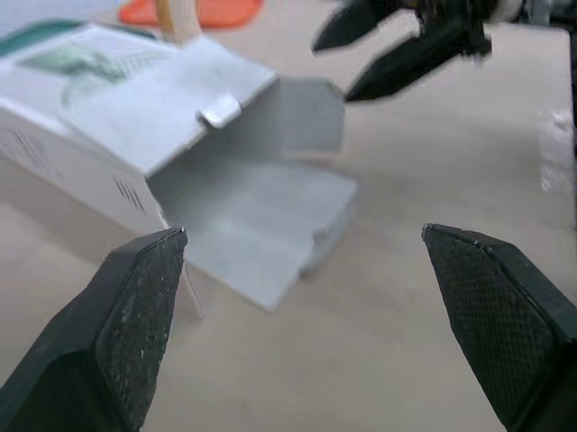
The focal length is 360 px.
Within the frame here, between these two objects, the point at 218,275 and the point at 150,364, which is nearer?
the point at 150,364

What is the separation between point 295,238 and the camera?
27.7cm

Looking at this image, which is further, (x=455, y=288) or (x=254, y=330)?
(x=254, y=330)

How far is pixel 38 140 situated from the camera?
270 mm

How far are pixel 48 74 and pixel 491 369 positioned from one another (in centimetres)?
37.0

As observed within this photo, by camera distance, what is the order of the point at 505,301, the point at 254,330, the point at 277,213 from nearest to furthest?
1. the point at 505,301
2. the point at 254,330
3. the point at 277,213

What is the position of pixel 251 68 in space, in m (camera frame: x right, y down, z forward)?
(-0.030, -0.121, 0.290)

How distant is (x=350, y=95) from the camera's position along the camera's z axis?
21.5 centimetres

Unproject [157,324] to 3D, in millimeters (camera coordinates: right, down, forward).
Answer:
(-28, 23, 76)

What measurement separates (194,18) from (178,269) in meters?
0.51

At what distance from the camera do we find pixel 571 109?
398mm

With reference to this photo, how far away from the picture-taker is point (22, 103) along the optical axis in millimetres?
271

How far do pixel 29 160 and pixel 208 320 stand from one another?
0.774 feet

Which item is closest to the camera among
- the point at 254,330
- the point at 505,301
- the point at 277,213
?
the point at 505,301

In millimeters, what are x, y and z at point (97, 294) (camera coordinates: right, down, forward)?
(-33, 14, 62)

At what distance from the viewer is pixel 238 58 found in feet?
0.97

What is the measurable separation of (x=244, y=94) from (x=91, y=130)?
0.11m

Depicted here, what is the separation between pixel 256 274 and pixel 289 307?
0.04 m

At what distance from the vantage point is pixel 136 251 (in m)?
0.07

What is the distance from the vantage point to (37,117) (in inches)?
9.96

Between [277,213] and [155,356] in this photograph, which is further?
[277,213]

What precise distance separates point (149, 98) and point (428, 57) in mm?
186

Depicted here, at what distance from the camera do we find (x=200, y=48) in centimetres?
30.1
